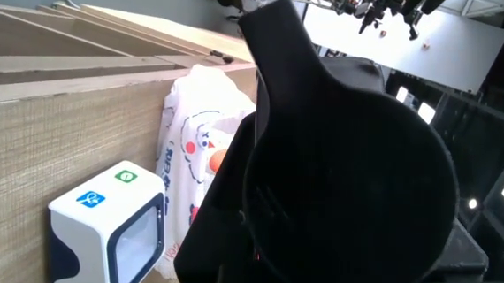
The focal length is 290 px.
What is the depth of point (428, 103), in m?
4.648
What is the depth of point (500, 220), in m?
3.038
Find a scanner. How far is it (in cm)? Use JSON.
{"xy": [105, 230], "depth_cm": 24.0}
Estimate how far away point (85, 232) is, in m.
0.238
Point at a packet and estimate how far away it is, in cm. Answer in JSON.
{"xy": [187, 144], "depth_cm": 34.9}
